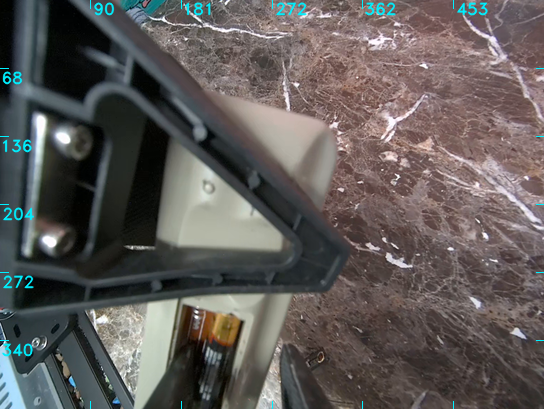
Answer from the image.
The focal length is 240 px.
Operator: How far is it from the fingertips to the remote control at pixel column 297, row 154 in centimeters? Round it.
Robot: 8 centimeters
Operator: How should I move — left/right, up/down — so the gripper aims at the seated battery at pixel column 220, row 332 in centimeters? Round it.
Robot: Left 0 centimeters, then up 2 centimeters
